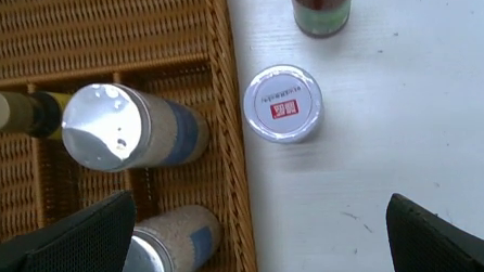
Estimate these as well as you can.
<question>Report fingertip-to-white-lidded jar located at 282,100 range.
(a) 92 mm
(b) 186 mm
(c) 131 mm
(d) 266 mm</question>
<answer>b</answer>
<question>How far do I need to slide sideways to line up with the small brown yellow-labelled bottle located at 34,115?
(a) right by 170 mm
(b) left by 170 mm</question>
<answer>b</answer>
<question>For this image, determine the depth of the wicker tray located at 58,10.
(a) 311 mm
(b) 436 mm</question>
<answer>b</answer>
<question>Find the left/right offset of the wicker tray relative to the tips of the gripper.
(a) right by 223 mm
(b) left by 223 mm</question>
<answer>b</answer>
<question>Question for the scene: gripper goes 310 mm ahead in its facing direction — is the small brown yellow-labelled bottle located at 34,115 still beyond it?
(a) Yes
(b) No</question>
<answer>b</answer>
